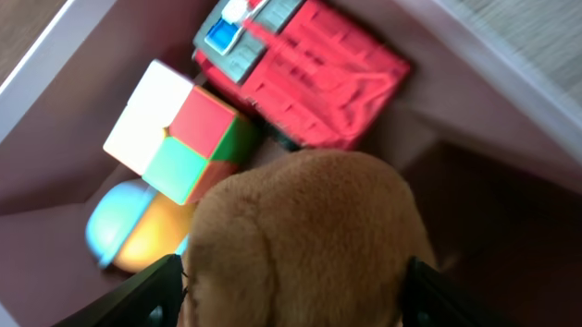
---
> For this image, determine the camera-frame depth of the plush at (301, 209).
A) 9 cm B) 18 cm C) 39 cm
A) 9 cm
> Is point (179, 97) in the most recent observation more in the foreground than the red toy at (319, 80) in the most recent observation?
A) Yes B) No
B) No
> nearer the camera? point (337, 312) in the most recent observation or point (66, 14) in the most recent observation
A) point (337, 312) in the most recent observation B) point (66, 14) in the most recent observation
A) point (337, 312) in the most recent observation
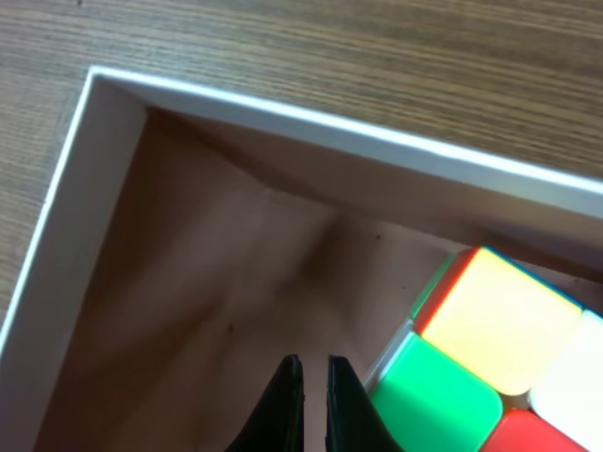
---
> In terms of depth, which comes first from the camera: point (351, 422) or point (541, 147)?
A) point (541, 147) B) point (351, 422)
B) point (351, 422)
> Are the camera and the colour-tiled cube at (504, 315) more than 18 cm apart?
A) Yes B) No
B) No
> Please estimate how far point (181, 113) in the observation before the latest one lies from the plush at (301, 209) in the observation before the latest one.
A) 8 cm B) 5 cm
A) 8 cm
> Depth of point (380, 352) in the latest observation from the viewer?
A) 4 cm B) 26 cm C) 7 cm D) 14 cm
D) 14 cm
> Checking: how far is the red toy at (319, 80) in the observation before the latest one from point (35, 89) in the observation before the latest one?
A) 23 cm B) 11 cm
B) 11 cm
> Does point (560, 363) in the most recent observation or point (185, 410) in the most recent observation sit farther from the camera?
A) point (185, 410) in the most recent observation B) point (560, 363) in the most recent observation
A) point (185, 410) in the most recent observation
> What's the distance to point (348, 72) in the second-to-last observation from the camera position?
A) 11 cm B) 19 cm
A) 11 cm
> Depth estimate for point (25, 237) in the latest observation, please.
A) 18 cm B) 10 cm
A) 18 cm
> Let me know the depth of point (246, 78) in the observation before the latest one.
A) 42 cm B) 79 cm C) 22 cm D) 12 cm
D) 12 cm
